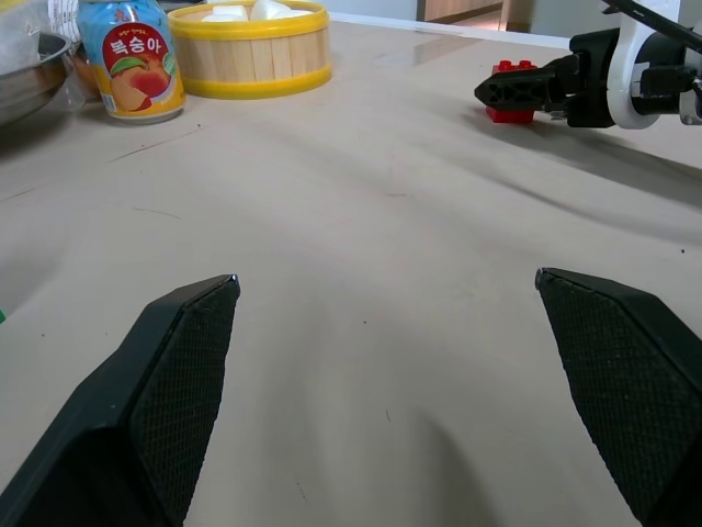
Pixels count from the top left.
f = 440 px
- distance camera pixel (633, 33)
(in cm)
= 22.9
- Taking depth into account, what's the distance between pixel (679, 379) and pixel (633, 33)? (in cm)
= 24.5
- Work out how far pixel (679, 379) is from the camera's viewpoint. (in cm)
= 6.0
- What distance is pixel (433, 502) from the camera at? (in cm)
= 11.5
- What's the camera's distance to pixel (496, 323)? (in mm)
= 167
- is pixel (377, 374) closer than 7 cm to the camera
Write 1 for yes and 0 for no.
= 0
